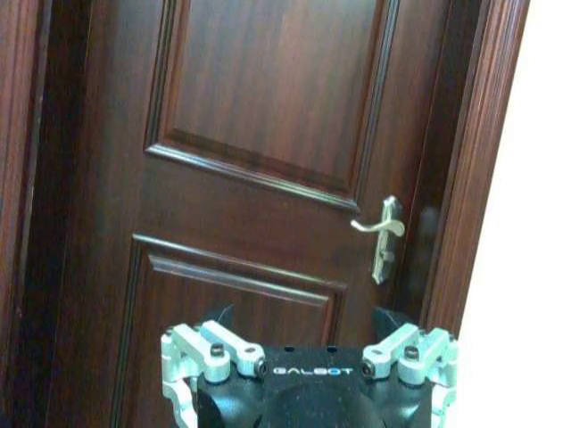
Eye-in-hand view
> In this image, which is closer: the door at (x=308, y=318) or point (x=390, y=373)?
Point (x=390, y=373) is closer.
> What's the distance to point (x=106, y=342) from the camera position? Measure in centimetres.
Around 57.3 cm.
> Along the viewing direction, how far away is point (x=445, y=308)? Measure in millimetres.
About 532 mm from the camera.
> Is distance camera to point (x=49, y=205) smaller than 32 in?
Yes
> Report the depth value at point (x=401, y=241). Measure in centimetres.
Around 62.0 cm.
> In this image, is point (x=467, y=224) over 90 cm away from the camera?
No
